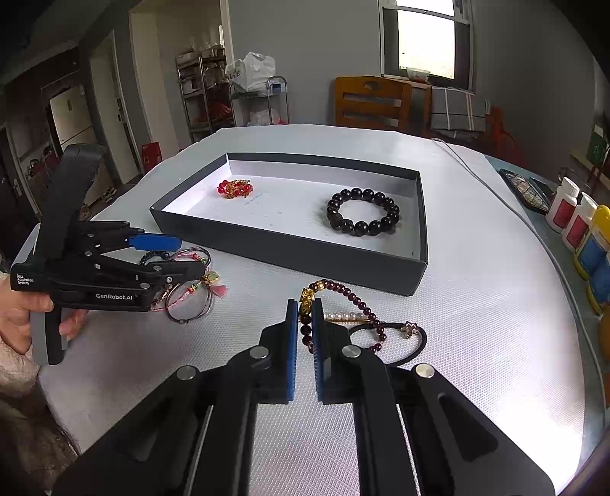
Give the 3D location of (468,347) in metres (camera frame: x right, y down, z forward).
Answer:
(0.129, 0.075, 0.136)

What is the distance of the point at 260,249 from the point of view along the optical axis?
20.5 centimetres

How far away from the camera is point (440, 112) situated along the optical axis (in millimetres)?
832

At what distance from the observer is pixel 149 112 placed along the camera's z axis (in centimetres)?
164.5

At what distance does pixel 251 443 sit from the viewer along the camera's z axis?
4.0 cm

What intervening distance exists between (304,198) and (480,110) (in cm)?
112.0

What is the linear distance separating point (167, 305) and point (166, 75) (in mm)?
2668

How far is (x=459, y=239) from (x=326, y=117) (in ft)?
4.14

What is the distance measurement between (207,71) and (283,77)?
4.679 feet

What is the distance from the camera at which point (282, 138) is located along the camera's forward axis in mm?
513

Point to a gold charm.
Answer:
[307,296]

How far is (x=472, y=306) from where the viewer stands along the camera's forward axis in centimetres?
16.2

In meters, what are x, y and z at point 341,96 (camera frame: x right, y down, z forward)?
(0.212, -0.833, 1.066)

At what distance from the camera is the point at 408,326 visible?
0.15m

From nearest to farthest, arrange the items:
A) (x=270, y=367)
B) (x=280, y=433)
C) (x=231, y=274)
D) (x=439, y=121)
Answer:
(x=270, y=367)
(x=280, y=433)
(x=231, y=274)
(x=439, y=121)

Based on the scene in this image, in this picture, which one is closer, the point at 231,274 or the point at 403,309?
the point at 403,309

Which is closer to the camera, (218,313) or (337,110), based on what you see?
(218,313)

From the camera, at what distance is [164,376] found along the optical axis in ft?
0.44
